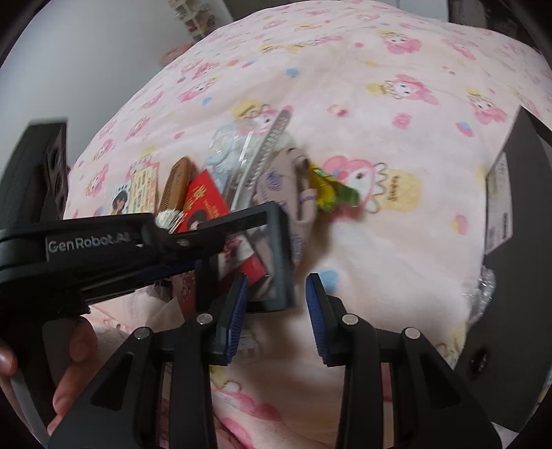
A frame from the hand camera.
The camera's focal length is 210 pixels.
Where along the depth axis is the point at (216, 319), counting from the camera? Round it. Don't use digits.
eight centimetres
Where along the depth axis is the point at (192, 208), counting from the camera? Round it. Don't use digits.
twenty centimetres
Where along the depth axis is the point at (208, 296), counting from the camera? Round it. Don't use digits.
fourteen centimetres
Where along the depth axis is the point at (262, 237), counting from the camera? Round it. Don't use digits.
fourteen centimetres
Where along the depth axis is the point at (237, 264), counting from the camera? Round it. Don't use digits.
fifteen centimetres
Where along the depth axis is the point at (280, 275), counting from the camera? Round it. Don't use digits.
thirteen centimetres
